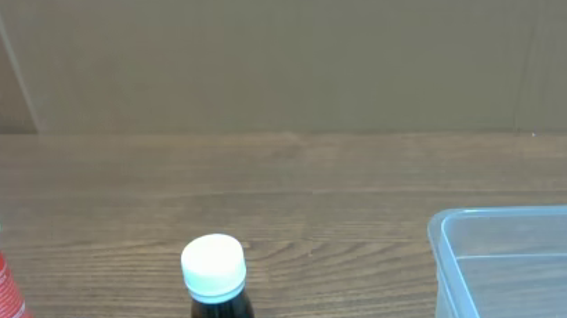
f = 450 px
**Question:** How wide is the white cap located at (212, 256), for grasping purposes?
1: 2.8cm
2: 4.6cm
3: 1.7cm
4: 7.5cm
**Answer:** 1

